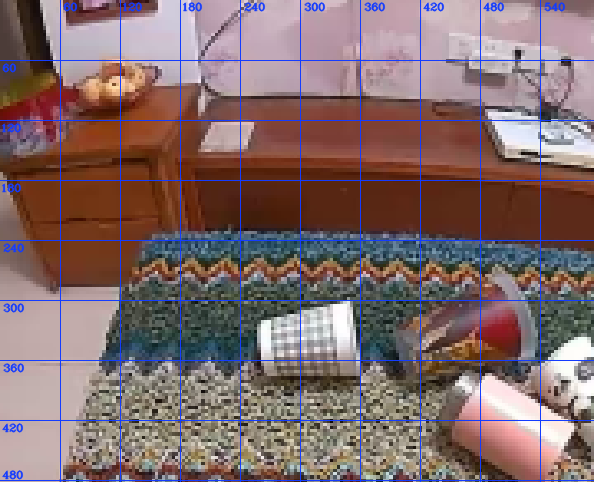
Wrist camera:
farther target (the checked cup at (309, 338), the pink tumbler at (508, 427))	checked cup
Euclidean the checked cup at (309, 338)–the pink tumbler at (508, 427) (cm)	18.4
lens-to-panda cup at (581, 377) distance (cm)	43.2
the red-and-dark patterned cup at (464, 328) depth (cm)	47.9
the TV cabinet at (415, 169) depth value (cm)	141.8
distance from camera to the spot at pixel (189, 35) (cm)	156.1
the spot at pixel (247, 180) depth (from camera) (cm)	149.7
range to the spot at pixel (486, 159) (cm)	143.2
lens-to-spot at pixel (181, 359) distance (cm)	54.3
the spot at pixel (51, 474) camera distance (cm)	112.7
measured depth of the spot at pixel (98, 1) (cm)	151.3
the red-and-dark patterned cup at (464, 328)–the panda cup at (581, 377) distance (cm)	11.2
